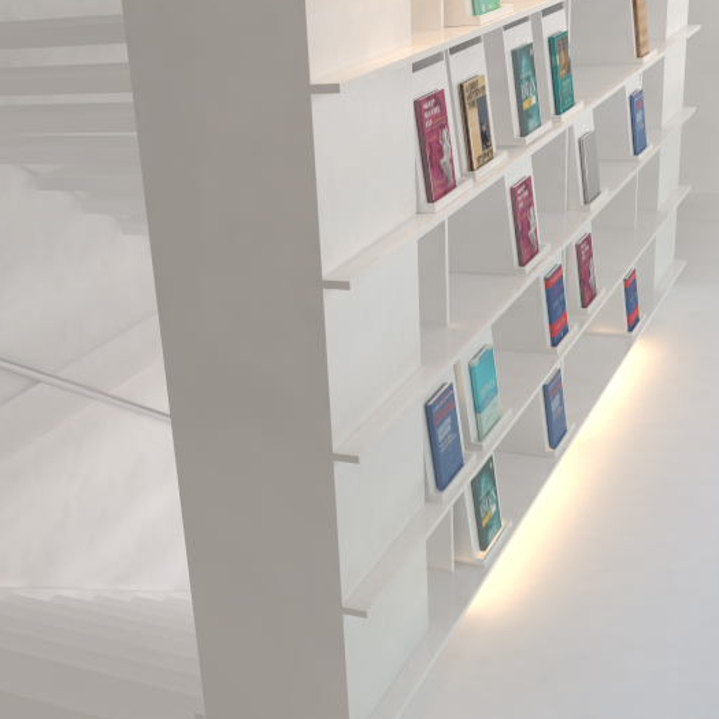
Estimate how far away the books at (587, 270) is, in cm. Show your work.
Endpoints: (582, 236), (589, 305)
Real size ≈ 21.9 cm
Size in the image = sqrt((589 - 582)^2 + (305 - 236)^2) = 69 px
Focal length ≈ 1210 px
Depth = focal length * real size / size in the image = 1210 * 21.9 / 69 = 384.0 cm
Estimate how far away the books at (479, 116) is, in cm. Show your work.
Endpoints: (471, 78), (482, 166)
Real size ≈ 20.3 cm
Size in the image = sqrt((482 - 471)^2 + (166 - 78)^2) = 89 px
Depth = focal length * real size / size in the image = 1210 * 20.3 / 89 = 276.0 cm
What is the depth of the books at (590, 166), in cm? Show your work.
Endpoints: (585, 132), (592, 201)
Real size ≈ 21.1 cm
Size in the image = sqrt((592 - 585)^2 + (201 - 132)^2) = 69 px
Depth = focal length * real size / size in the image = 1210 * 21.1 / 69 = 370.0 cm
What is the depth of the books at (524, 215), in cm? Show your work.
Endpoints: (520, 179), (530, 261)
Real size ≈ 21.5 cm
Size in the image = sqrt((530 - 520)^2 + (261 - 179)^2) = 83 px
Depth = focal length * real size / size in the image = 1210 * 21.5 / 83 = 313.4 cm
